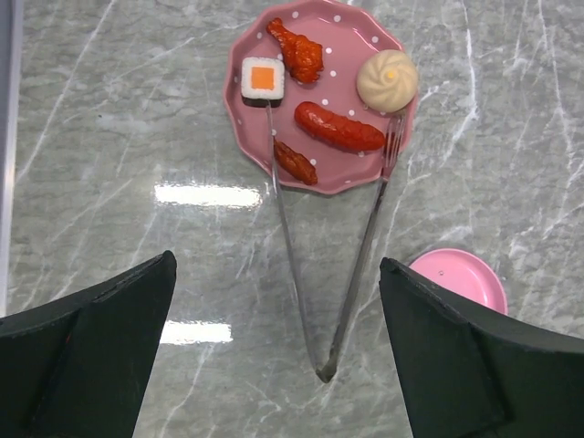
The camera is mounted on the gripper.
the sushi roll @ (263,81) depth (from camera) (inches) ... 13.2
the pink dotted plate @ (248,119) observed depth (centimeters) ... 35.5
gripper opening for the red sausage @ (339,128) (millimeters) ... 30
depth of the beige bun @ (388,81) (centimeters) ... 33.6
